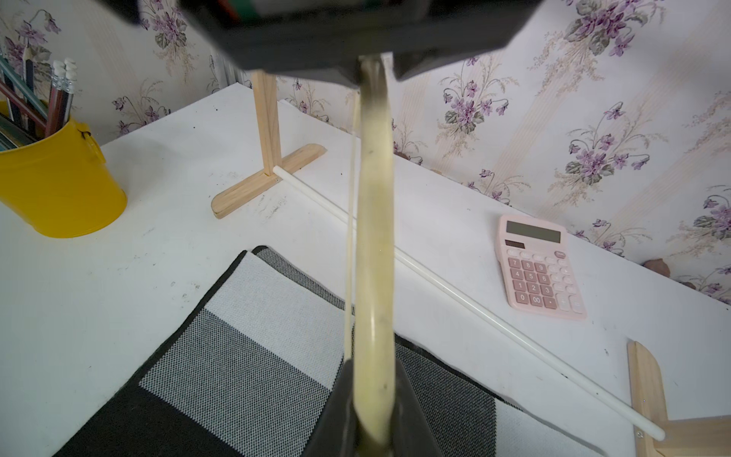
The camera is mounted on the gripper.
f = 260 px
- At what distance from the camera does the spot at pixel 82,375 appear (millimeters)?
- About 238 millimeters from the camera.
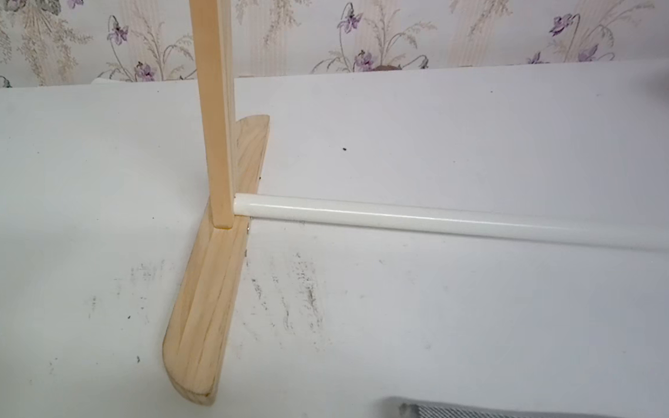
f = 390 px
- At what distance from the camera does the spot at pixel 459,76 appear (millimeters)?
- About 435 millimeters from the camera.
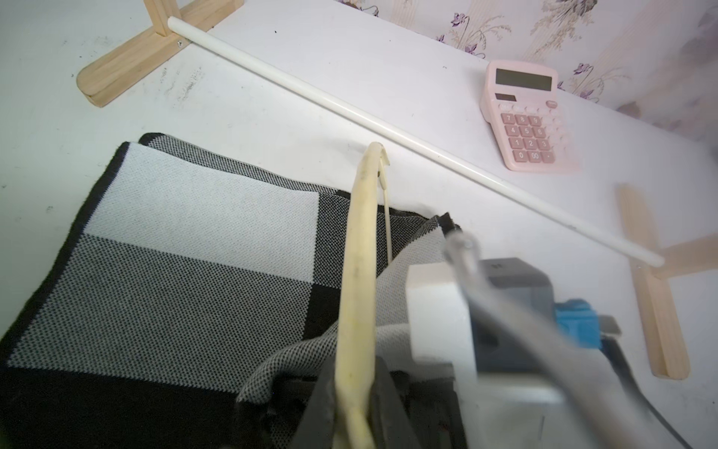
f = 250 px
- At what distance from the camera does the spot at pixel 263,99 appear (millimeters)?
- About 274 millimeters from the camera.
